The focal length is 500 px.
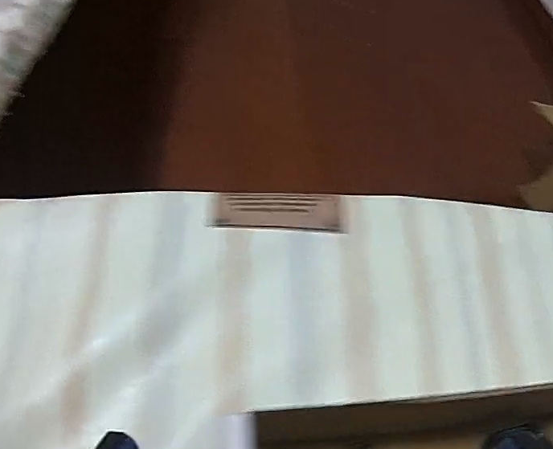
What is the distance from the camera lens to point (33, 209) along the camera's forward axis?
0.902ft

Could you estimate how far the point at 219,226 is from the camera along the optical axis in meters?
0.271

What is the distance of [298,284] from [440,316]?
3.06 inches

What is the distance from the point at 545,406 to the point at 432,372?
0.201 ft

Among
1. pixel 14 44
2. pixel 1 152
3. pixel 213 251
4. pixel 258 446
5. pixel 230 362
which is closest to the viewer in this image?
pixel 258 446

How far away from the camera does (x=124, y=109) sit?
3.106ft

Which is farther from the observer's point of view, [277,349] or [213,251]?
[213,251]

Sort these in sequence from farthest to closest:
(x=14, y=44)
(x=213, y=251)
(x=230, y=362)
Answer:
(x=14, y=44) > (x=213, y=251) > (x=230, y=362)

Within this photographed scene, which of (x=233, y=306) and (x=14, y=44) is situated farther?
(x=14, y=44)

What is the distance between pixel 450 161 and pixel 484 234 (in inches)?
27.17

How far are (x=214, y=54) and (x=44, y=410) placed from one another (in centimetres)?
96.5

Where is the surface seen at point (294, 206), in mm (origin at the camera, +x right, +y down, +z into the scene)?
(10, -10, 281)

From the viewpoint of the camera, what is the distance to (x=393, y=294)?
0.834 feet

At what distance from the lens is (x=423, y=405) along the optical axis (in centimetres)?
16.0

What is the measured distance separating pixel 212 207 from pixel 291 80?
797 millimetres

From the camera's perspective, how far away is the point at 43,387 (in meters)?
0.217

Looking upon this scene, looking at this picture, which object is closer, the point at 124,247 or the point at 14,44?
the point at 124,247

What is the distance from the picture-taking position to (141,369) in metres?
0.225

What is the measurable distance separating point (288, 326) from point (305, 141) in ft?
2.335

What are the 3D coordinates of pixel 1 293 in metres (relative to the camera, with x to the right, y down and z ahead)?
(-0.155, 0.033, 0.244)

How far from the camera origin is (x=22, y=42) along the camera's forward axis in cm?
41.3

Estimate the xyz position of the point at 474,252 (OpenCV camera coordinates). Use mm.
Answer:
(116, 14, 272)

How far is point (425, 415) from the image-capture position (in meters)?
0.180
